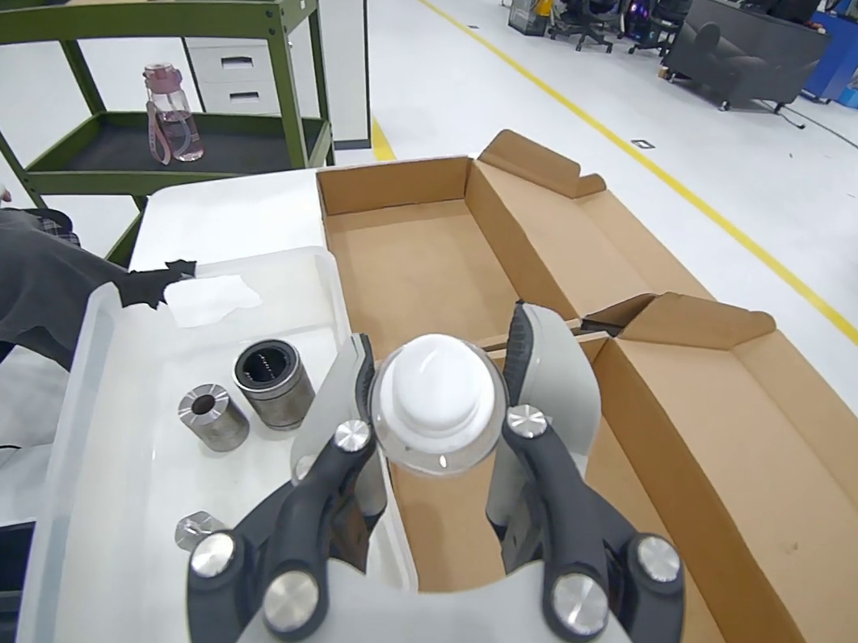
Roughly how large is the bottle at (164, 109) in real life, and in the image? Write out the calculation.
True size ≈ 21.6 cm
Opposite edges: (151, 64), (180, 161)
Apparent size = √((180 − 151)² + (161 − 64)²) = 101 px
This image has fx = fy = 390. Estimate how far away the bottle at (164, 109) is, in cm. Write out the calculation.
Depth = focal length × true size ÷ apparent size = 390 × 21.6 ÷ 101 = 83.4 cm
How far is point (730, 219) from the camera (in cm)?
177.8
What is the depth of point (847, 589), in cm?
25.2
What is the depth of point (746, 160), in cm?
227.9
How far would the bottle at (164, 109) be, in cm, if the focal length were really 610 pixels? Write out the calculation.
Depth = focal length × true size ÷ apparent size = 610 × 21.6 ÷ 101 = 130.5 cm
